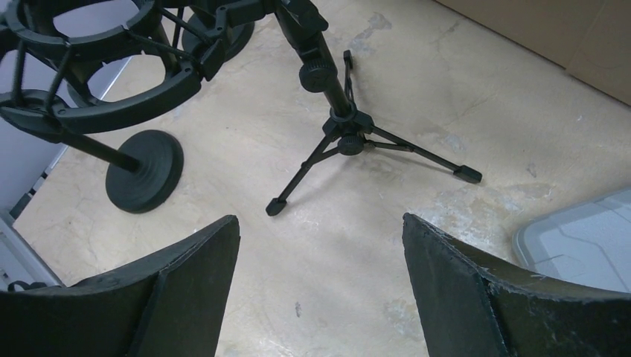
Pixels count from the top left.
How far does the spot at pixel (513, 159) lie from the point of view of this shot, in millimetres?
279 mm
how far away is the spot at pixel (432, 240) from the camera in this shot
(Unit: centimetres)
11 cm
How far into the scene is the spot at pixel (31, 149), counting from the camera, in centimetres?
49 cm
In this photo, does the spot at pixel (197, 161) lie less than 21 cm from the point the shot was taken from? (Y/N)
N
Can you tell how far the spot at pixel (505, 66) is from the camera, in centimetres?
31 cm
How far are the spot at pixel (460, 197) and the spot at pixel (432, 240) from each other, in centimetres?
19 cm
